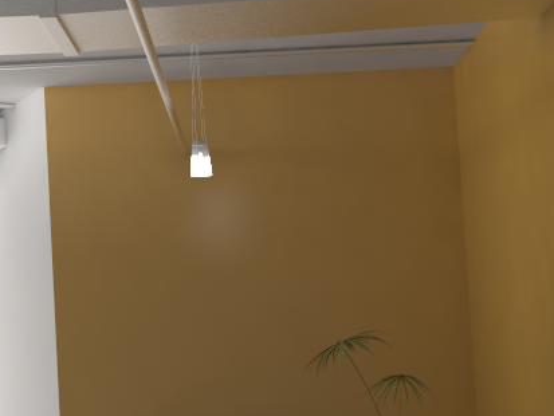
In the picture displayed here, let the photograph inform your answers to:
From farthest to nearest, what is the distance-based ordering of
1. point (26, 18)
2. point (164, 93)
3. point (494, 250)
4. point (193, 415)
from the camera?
point (193, 415)
point (494, 250)
point (164, 93)
point (26, 18)

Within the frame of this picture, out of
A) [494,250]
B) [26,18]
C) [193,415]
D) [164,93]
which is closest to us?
[26,18]

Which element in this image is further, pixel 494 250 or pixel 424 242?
pixel 424 242

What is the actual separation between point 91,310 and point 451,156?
3.83m

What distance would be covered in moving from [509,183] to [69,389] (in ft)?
15.4

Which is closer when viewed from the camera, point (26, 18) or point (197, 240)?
point (26, 18)

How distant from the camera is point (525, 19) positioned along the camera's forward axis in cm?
888

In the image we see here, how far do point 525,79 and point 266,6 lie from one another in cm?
241

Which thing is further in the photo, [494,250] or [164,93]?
[494,250]

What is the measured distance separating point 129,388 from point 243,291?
56.8 inches

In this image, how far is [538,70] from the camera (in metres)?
8.55

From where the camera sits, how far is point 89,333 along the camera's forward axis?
1149 centimetres

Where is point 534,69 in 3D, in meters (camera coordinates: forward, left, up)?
(8.67, -1.87, 1.00)

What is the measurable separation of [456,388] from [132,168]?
151 inches

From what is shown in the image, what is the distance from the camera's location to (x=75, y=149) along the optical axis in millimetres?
11666

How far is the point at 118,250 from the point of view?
38.0ft

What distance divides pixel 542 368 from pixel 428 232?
3.04 m

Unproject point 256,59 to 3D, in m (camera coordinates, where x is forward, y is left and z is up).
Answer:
(11.07, 0.18, 1.37)

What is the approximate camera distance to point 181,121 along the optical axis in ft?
38.5

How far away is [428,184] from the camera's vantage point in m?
11.7

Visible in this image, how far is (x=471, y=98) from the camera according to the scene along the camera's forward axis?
11.0 meters

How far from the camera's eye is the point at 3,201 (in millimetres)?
12771

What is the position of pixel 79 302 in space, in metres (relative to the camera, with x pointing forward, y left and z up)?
(11.52, 1.91, -0.92)
